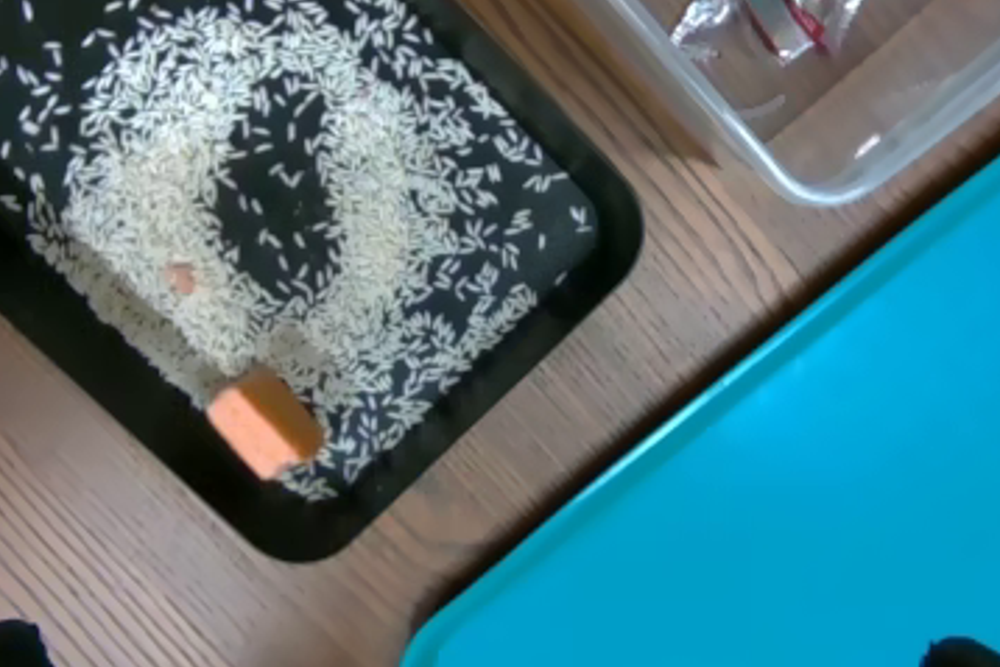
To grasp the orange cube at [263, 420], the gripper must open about 3.8 centimetres.
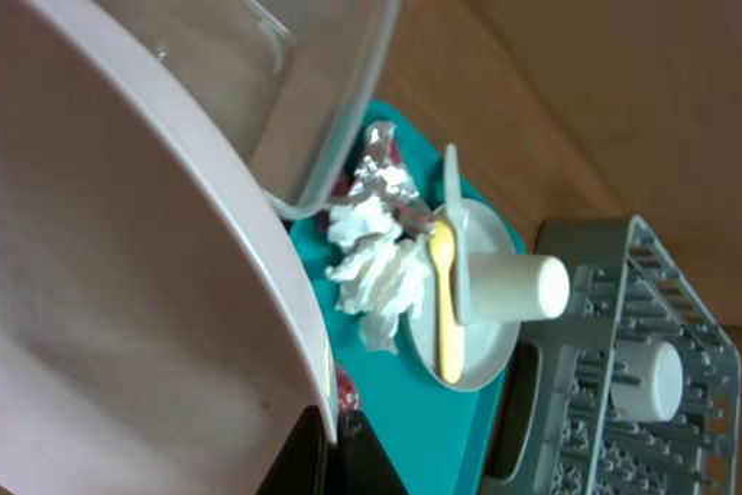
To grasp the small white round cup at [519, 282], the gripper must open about 6.1 centimetres.
